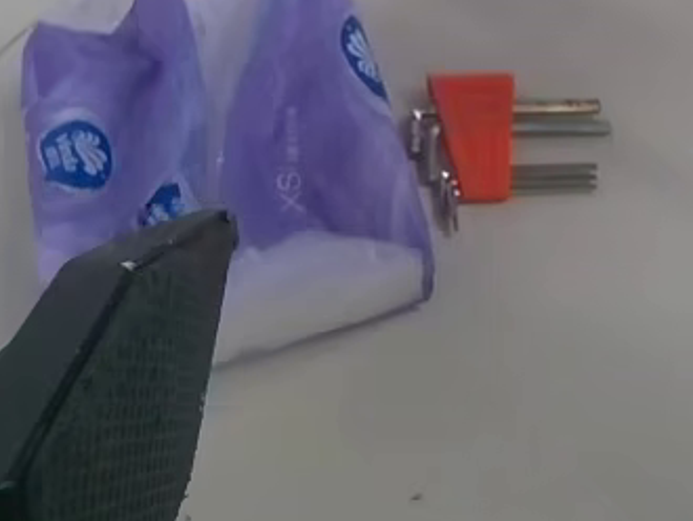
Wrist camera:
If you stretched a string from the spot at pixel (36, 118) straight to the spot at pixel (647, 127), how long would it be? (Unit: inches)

7.4 inches

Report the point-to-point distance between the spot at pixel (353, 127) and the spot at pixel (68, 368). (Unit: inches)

6.5 inches

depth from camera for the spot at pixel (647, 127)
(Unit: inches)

10.4 inches

